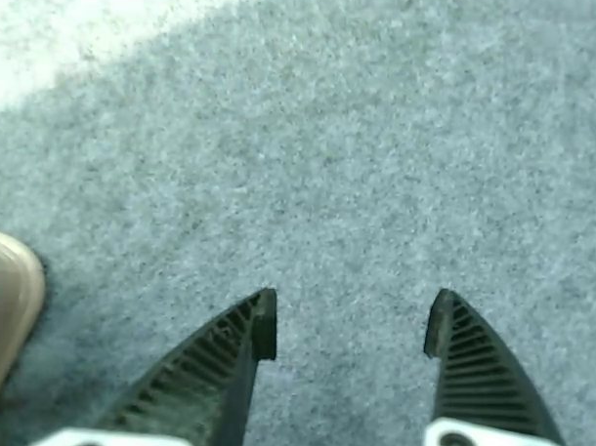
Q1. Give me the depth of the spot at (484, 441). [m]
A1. 0.074 m

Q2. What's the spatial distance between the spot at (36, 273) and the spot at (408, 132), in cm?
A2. 13.3 cm

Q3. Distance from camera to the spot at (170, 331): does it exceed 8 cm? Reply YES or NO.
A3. YES

